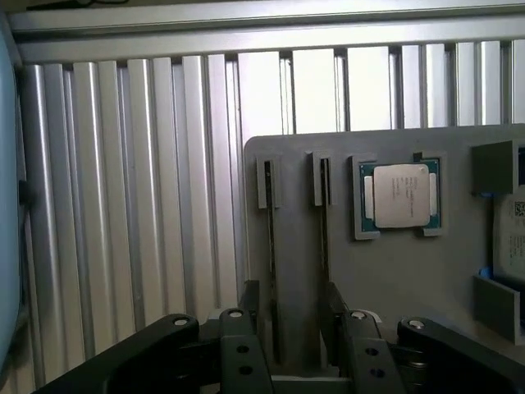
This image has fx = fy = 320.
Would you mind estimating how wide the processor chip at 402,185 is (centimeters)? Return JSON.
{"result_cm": 3.7}
